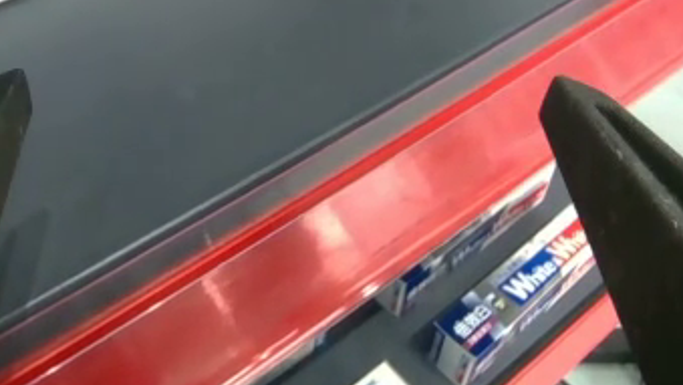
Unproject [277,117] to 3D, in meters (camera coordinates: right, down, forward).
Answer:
(-0.020, -0.023, 0.198)

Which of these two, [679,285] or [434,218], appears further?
[434,218]

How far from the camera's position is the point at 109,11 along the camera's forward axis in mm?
229

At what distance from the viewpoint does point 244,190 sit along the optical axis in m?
0.180

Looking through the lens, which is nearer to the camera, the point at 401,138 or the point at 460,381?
the point at 401,138

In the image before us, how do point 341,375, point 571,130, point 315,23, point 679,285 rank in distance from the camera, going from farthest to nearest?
point 341,375
point 315,23
point 571,130
point 679,285

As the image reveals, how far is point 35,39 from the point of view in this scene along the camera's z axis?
8.49 inches

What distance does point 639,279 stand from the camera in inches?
4.19

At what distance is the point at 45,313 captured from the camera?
14.9 cm

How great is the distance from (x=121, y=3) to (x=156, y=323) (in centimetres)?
12.8

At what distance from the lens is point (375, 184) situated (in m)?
0.202

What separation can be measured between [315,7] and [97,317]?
0.443ft

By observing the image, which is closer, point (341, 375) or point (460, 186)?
point (460, 186)

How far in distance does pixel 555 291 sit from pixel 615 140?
0.552 m

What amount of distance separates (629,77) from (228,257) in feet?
0.592

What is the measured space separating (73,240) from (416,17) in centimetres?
13.9

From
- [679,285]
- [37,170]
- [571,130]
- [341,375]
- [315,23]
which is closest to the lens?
[679,285]

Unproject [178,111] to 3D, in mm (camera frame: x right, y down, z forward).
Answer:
(-50, -25, 197)

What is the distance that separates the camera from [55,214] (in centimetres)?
16.8

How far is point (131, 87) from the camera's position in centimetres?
20.3

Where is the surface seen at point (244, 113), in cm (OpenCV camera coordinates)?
(-3.0, -2.4, 19.9)

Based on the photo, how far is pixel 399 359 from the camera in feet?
1.951

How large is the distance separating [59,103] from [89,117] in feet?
0.042
